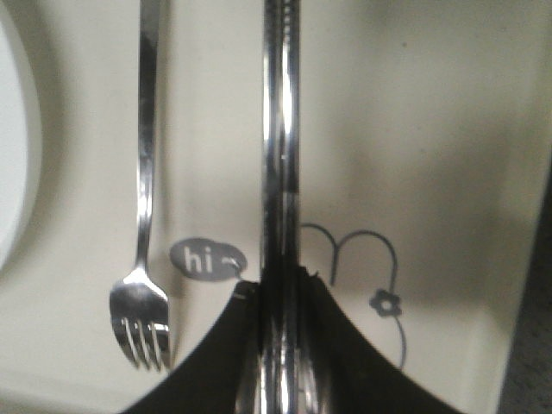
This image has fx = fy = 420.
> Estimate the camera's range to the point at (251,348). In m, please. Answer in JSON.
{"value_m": 0.09}
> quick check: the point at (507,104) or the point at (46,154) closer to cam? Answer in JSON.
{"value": "point at (507,104)"}
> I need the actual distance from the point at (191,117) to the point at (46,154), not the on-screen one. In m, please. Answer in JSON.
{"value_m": 0.06}
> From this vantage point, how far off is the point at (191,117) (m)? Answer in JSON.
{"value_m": 0.16}
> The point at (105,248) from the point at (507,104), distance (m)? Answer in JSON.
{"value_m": 0.16}
